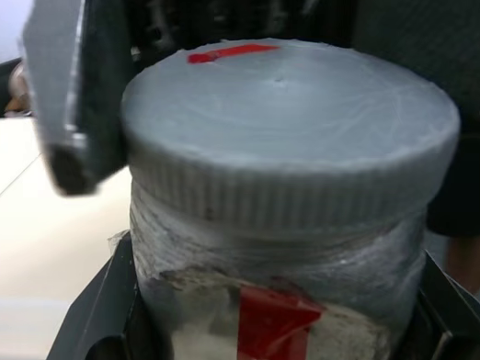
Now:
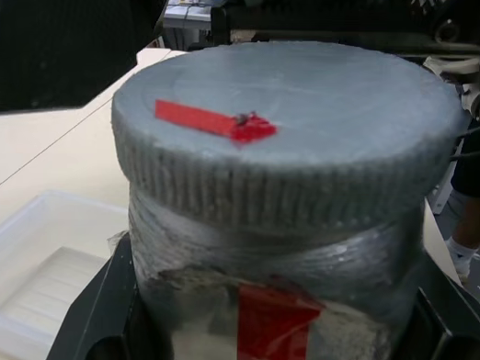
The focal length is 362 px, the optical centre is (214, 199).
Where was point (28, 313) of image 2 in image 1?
out of view
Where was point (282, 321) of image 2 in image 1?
on the gripper
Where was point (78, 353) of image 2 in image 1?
on the gripper
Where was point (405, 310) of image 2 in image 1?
on the gripper
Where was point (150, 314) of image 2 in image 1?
on the gripper
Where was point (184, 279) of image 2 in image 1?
on the gripper
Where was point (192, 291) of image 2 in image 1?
on the gripper
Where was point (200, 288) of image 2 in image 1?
on the gripper
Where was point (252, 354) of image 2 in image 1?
on the gripper
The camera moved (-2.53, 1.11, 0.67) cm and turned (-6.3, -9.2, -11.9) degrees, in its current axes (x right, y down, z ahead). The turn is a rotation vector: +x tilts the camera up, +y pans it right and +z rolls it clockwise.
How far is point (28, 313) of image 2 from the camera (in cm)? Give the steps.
Match in image 1: out of view, so can't triangulate
Depth by eye ≈ 23.7 cm
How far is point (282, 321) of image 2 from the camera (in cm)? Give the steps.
Match in image 1: it moves with the camera, so can't triangulate
Depth by eye ≈ 5.5 cm
